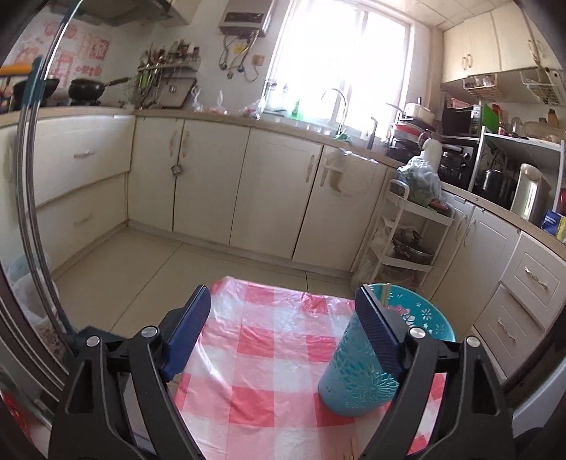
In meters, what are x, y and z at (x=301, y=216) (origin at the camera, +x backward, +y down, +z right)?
(-1.149, -0.074, 0.108)

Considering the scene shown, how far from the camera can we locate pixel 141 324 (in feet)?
2.193

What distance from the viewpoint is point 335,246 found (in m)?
1.211

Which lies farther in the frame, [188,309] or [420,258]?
[420,258]

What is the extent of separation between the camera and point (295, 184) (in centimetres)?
108.5

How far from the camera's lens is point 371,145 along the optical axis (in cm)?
137.8

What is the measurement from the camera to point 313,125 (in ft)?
4.899

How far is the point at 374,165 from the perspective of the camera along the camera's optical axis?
90.4 centimetres

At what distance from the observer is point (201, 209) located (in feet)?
3.796

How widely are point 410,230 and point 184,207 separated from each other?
4.214 feet

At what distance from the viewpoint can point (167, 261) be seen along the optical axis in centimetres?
106.7

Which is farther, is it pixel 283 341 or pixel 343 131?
pixel 343 131

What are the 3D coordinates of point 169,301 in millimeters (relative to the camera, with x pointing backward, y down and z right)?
(-833, 315, -492)

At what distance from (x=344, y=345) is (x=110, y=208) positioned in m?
1.348

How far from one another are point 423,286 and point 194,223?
1.373 meters

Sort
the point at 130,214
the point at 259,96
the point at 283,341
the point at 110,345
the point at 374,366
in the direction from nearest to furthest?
the point at 110,345 → the point at 374,366 → the point at 283,341 → the point at 130,214 → the point at 259,96

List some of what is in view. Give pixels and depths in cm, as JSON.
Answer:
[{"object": "white trolley", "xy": [406, 230], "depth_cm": 107.7}, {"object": "holder", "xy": [357, 371], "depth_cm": 17.6}]

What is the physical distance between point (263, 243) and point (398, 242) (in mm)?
733
